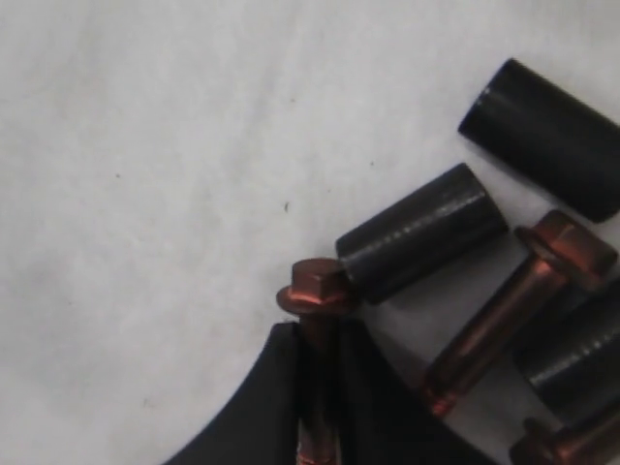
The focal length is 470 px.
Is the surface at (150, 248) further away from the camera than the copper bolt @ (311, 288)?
Yes

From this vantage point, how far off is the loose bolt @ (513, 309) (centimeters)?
Roughly 9.8 cm from the viewpoint.

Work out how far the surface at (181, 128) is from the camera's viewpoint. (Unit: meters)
It's about 0.124 m away.

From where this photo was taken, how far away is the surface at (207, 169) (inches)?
Approximately 4.9 in.

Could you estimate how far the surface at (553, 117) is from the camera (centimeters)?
Estimated at 9.2 cm.

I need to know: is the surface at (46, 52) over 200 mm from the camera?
No

